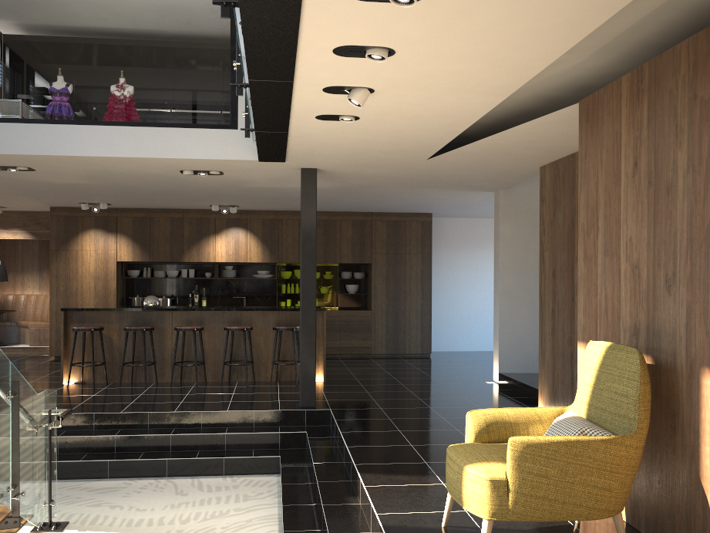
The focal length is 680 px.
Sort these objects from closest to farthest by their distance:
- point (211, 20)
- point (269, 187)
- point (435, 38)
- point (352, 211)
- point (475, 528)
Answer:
point (435, 38), point (475, 528), point (269, 187), point (352, 211), point (211, 20)

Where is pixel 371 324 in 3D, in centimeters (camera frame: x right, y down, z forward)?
(30, 108, 1270)

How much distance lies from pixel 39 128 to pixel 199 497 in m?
4.02

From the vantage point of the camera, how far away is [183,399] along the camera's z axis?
26.5 ft

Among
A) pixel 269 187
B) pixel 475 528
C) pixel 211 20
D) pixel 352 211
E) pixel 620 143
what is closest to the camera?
pixel 475 528

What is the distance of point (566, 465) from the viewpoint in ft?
11.0

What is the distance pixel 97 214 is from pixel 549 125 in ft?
29.6

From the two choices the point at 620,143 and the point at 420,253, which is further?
the point at 420,253

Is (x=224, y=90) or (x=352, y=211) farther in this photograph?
(x=224, y=90)

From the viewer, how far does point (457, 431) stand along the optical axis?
650cm

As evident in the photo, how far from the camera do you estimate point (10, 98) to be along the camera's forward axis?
2859cm

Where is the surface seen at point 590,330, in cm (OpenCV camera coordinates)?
(157, 43, 456)

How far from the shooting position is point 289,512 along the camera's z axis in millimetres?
5248

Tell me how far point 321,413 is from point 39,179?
4.70 metres

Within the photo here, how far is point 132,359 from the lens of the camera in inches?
366

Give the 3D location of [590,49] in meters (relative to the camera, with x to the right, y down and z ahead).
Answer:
(1.59, -1.47, 4.68)

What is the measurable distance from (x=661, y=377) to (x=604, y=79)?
2635 mm

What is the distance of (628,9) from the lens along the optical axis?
3.99m

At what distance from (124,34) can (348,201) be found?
75.1 ft

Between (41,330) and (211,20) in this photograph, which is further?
(211,20)

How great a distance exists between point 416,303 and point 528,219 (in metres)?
3.75

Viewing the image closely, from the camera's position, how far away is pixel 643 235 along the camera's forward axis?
3934 mm

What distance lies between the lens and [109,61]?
1175 inches
